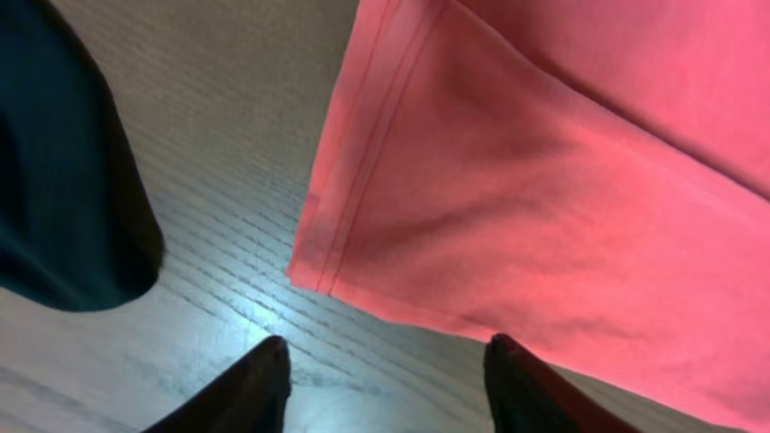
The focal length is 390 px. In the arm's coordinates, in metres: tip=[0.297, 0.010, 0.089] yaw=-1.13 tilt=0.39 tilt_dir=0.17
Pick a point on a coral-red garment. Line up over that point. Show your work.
Coral-red garment: pixel (538, 209)
Where the gripper would land: (363, 267)
Gap right in the image ≈ 0.090 m
Gap up in the image ≈ 0.029 m
Image right, in the arm's axes = (cos(yaw), sin(yaw)) = (cos(-1.13), sin(-1.13)) = (0.427, -0.904)
Image up, in the arm's axes = (-sin(yaw), cos(yaw)) = (0.904, 0.427)
Move = gap right · image right + gap up · image up = 0.090 · (0.427, -0.904) + 0.029 · (0.904, 0.427) = (0.065, -0.069) m
Goal = tip + move = (0.297, 0.010) + (0.065, -0.069) = (0.362, -0.059) m
Length of the move = √(0.065² + (-0.069)²) = 0.095 m
Already lined up (within 0.02 m)? 0.095 ≥ 0.02, so no
